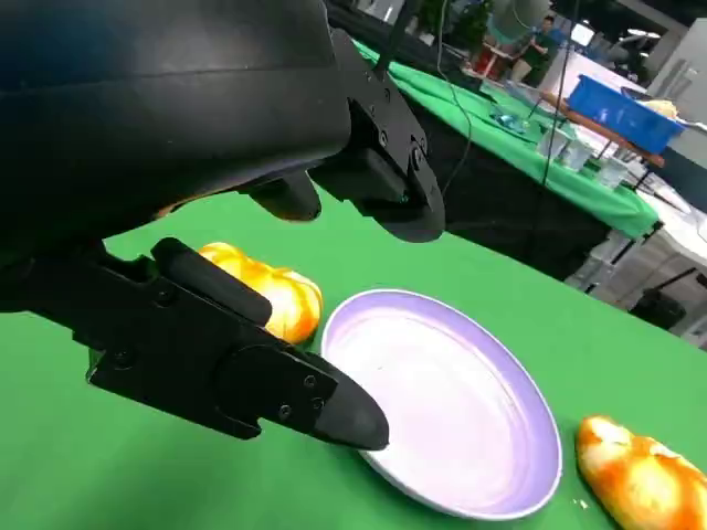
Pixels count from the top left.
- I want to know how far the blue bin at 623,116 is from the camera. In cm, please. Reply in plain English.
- Estimated at 90.9 centimetres.
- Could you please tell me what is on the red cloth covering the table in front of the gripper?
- Sorry, that table's surface is green, not red.
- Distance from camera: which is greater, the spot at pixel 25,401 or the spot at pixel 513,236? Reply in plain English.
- The spot at pixel 513,236, it's more distant.
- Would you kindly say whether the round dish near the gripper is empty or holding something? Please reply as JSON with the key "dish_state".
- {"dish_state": "empty"}
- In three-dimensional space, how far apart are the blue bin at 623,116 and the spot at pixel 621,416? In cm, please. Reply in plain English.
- About 74.0 centimetres apart.
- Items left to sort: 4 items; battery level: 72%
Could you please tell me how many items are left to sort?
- 4 items
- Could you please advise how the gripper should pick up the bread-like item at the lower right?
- Please close the jaws gently around its sides so that it isn't squashed.
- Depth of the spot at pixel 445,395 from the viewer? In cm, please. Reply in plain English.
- Approximately 34.1 centimetres.
